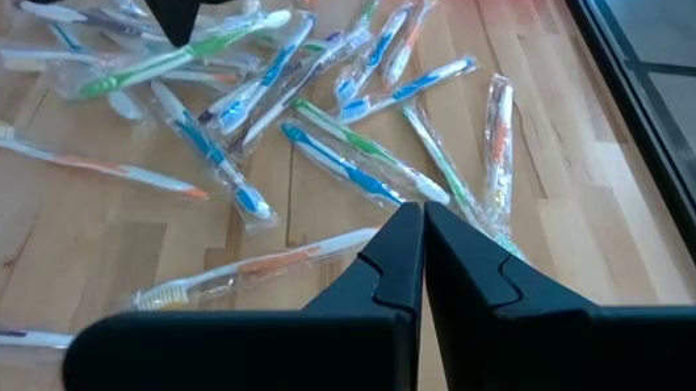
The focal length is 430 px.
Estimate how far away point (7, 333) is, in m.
0.256
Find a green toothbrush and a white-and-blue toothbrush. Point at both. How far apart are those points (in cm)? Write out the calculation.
Green toothbrush: at (166, 62), depth ~ 37.8 cm
White-and-blue toothbrush: at (361, 108), depth ~ 40.1 cm
Offset in the image plane ~ 17.7 cm
Depth offset = 40.1 - 37.8 = 2.3 cm
Distance = sqrt(offset in the image plane**2 + depth offset**2) = sqrt(17.7**2 + 2.3**2) = 17.8 cm
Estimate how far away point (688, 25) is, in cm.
226.8
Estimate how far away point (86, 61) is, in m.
0.377
